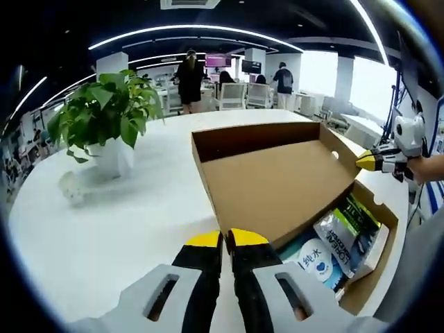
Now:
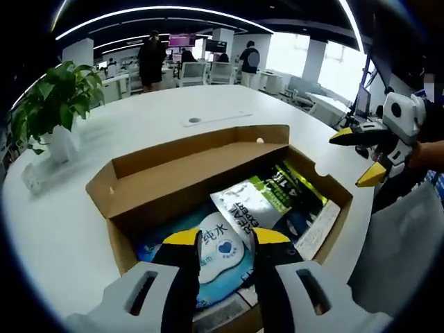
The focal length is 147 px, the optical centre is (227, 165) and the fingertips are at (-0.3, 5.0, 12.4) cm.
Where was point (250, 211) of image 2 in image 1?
[338, 236]
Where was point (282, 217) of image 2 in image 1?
[355, 239]
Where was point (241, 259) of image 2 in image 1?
[330, 274]
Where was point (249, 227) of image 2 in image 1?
[338, 248]
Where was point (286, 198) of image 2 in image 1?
[356, 224]
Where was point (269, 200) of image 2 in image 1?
[347, 226]
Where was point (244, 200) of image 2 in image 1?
[333, 227]
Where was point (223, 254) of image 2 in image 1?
[319, 271]
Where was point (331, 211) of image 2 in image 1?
[383, 233]
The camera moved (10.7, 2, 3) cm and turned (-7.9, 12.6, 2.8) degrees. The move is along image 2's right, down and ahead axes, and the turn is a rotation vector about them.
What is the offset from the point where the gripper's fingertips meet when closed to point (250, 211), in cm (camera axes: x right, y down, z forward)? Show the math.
Same point in image 1: (338, 236)
Lens distortion: too large to triangulate
Estimated depth ≈ 17.2 cm
Right of the camera ≈ 2.8 cm
Down from the camera ≈ 5.6 cm
Offset = (right, down, depth) − fingertips = (2.8, 5.6, 17.2) − (-0.3, 5.0, 12.4) = (3.1, 0.6, 4.8) cm
Would the fingertips close on that exact spot? no
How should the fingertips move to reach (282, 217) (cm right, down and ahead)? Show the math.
Same point in image 1: (355, 239)
Lens distortion: too large to triangulate
Estimated depth ≈ 17.5 cm
Right of the camera ≈ 7.2 cm
Down from the camera ≈ 6.9 cm
Offset = (right, down, depth) − fingertips = (7.2, 6.9, 17.5) − (-0.3, 5.0, 12.4) = (7.5, 1.9, 5.1) cm
Would the fingertips close on that exact spot? no
